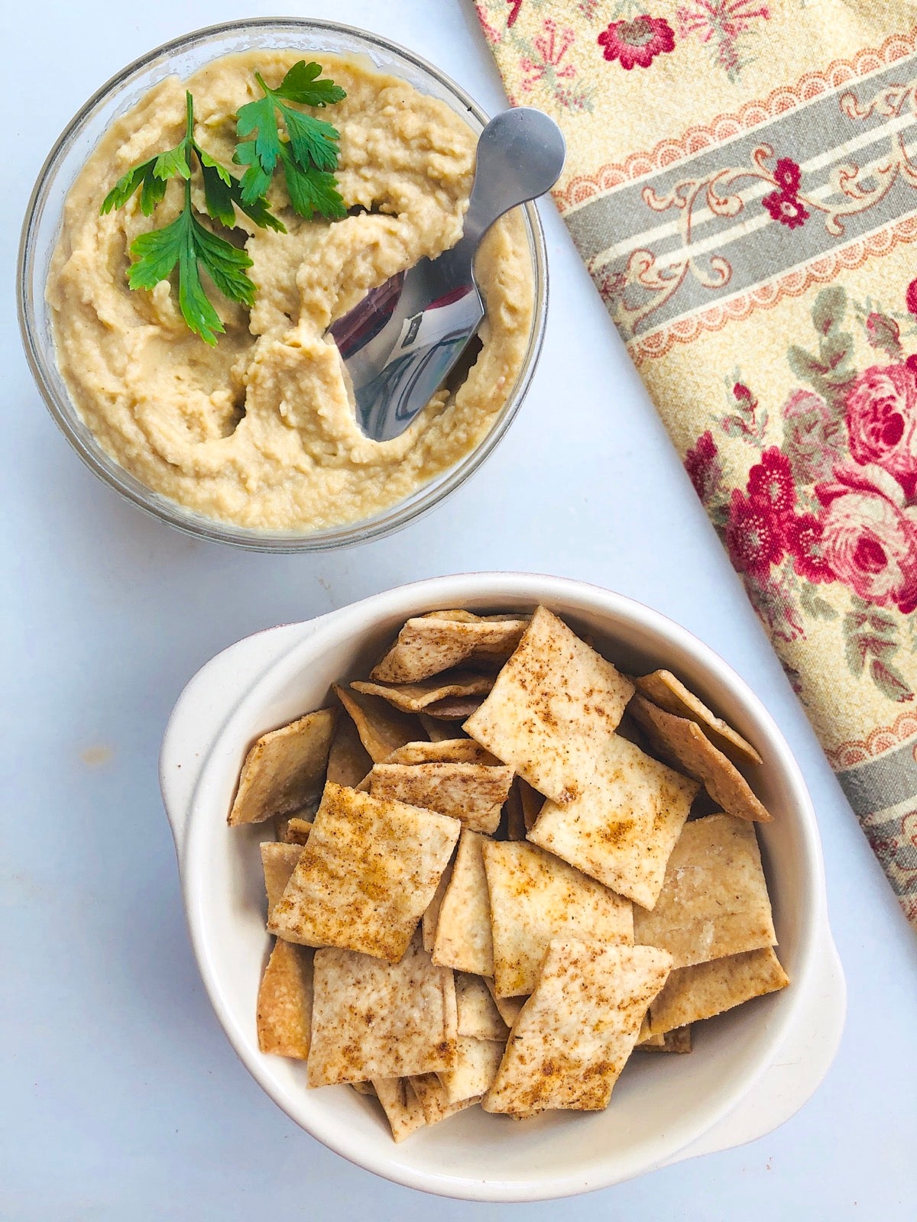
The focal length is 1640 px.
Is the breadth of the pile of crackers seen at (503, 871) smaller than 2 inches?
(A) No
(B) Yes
(A)
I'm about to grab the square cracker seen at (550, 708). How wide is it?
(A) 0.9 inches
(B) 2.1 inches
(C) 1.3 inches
(C)
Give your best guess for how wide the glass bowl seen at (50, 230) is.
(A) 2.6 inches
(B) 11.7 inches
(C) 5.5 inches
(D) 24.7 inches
(C)
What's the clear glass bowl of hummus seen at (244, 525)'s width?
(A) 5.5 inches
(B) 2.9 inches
(A)
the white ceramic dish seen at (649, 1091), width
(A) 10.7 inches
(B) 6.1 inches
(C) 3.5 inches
(B)
